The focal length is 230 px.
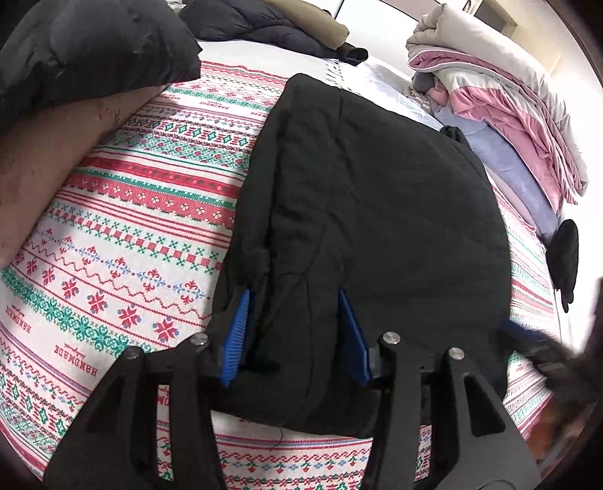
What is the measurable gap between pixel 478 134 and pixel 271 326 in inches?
27.87

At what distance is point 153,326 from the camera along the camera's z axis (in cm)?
12.2

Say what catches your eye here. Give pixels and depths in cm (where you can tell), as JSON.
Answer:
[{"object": "pink-and-grey quilt", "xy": [501, 94]}, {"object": "red-and-green patterned blanket", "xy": [132, 225], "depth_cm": 14.7}, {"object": "folded black garment", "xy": [377, 210], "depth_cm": 16.4}]

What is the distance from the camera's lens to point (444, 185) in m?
0.180

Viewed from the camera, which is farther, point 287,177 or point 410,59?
point 410,59

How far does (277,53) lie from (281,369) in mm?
611

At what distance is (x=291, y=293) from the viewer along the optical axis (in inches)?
4.67

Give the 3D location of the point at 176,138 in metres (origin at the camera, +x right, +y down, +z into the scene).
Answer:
(-0.118, -0.104, 0.201)

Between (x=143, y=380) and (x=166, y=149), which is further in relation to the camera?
(x=166, y=149)

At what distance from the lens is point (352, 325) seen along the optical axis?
9.6cm

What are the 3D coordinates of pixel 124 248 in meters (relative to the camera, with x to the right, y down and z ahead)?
(-0.122, 0.006, 0.137)

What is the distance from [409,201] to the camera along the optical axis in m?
0.171

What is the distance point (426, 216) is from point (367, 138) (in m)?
0.082

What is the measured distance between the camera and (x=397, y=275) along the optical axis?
0.151 metres

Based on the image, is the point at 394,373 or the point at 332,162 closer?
the point at 394,373

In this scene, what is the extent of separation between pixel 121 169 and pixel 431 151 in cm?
29.7

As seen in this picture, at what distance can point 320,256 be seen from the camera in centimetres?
13.3

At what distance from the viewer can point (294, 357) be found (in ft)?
0.343
